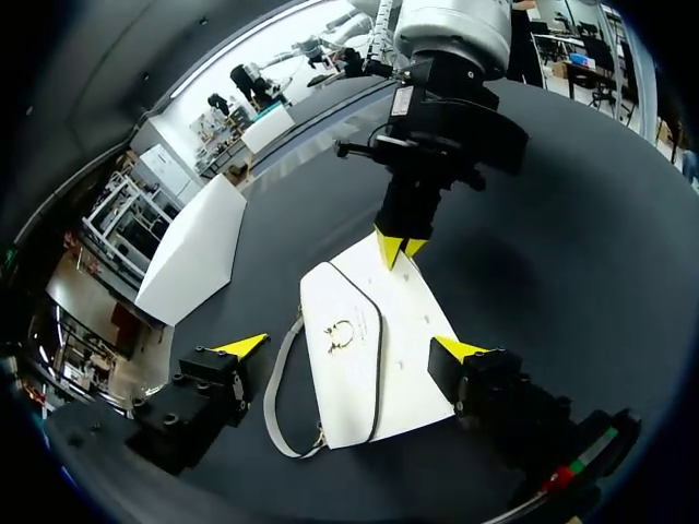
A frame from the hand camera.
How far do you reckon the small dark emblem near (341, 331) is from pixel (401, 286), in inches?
Around 2.7 inches.
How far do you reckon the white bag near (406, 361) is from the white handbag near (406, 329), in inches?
Around 1.1 inches.
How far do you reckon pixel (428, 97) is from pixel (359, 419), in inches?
Around 9.2 inches.
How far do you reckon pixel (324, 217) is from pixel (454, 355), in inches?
Around 14.8 inches.
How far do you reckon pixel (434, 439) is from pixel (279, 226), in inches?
Around 19.1 inches.
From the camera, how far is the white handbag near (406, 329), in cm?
Somewhere near 17.7 centimetres.
